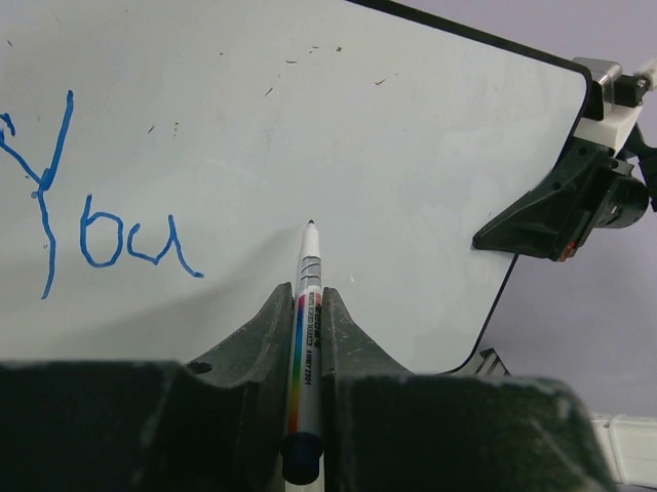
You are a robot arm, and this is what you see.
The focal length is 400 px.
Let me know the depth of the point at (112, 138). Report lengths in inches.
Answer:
6.6 in
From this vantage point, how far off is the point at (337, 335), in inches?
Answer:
3.8 in
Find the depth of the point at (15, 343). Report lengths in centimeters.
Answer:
18.5 cm
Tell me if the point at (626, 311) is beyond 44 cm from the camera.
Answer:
Yes
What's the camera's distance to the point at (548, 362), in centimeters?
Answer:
68.8 cm
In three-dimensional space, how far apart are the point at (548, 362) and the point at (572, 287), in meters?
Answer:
0.142 m
